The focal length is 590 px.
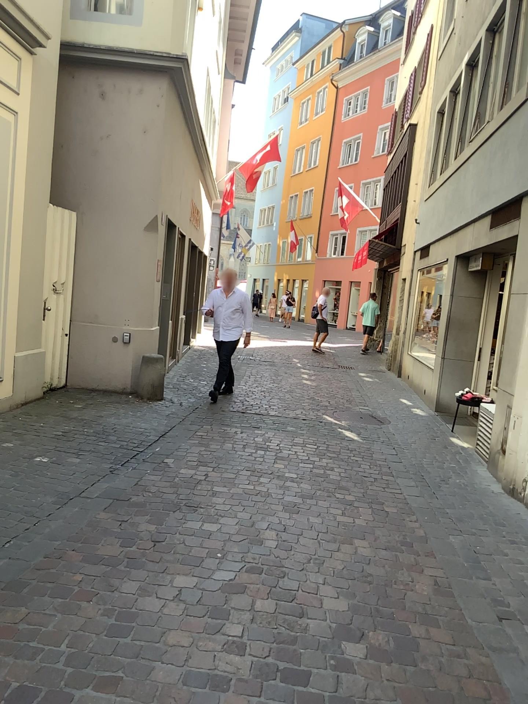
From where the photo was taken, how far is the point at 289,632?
246 centimetres

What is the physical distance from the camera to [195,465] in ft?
15.4

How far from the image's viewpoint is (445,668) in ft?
7.72

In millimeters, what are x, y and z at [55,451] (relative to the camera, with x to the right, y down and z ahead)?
(-1673, 805, 4668)

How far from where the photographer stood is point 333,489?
14.6 feet

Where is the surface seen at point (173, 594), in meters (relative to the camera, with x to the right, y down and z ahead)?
(-0.42, 1.11, 2.67)

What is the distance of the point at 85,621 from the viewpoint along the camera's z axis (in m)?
2.40

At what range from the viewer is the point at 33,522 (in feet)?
11.0

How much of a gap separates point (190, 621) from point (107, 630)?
1.10ft

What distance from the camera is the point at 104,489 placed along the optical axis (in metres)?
3.97

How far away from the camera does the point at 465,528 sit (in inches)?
156

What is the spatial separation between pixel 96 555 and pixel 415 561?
5.78 ft

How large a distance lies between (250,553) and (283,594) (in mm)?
441

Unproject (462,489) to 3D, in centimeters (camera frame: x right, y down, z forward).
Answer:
(162, 115, 482)

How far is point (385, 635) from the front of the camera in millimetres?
2527
